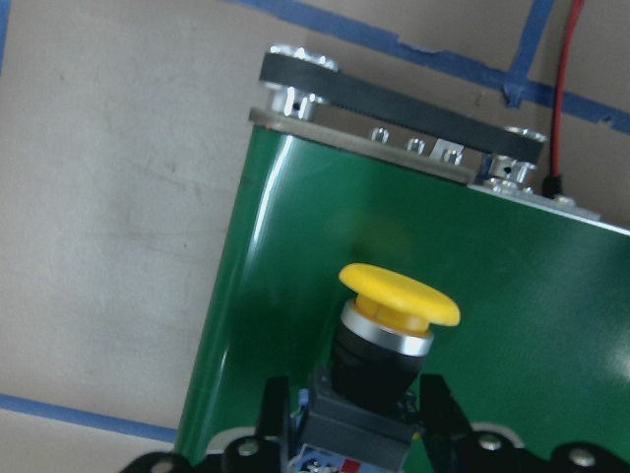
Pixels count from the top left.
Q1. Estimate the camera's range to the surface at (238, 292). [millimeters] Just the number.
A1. 169

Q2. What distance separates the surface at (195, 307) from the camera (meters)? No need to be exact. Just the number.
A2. 0.25

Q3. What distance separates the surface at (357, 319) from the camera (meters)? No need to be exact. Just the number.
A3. 0.14

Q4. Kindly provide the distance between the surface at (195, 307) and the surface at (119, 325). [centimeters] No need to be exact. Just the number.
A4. 4

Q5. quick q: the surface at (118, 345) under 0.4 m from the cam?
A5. yes

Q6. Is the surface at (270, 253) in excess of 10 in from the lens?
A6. no

